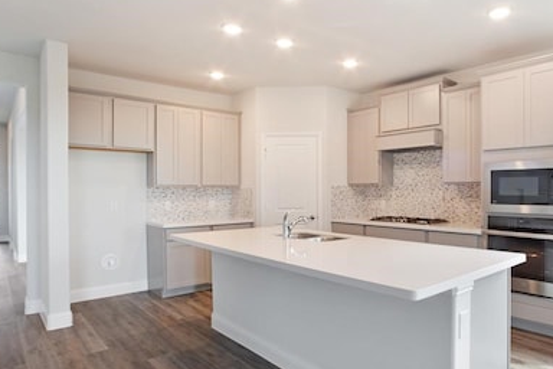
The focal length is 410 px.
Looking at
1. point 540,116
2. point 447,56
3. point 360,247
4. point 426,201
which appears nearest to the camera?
point 360,247

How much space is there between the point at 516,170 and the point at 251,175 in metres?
3.16

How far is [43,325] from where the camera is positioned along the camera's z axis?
4.00m

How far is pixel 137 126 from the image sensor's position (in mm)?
4945

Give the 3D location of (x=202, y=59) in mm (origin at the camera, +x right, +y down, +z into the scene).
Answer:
(-734, -1273, 4338)

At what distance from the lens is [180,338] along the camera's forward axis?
3.51 metres

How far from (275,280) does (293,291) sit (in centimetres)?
22

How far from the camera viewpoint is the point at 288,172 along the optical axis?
5.25m

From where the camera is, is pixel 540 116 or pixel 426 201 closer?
pixel 540 116

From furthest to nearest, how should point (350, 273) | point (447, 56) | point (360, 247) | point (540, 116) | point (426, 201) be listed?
point (426, 201) > point (447, 56) > point (540, 116) > point (360, 247) > point (350, 273)

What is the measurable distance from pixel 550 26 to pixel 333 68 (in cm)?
208

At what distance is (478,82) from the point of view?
152 inches

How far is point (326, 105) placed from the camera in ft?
17.0

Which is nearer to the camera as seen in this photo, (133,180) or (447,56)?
(447,56)

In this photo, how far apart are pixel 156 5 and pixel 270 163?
8.31ft

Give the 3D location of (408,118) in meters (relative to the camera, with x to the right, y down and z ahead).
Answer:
(1.52, -0.75, 4.53)

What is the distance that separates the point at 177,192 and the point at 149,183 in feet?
1.28

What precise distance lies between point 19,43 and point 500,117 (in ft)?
14.5

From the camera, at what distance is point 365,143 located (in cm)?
510

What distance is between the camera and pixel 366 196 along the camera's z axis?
540 centimetres

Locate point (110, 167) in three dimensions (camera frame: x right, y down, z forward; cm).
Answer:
(-193, -19, 509)

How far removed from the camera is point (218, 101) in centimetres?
582

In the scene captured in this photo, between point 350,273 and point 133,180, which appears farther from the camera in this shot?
point 133,180
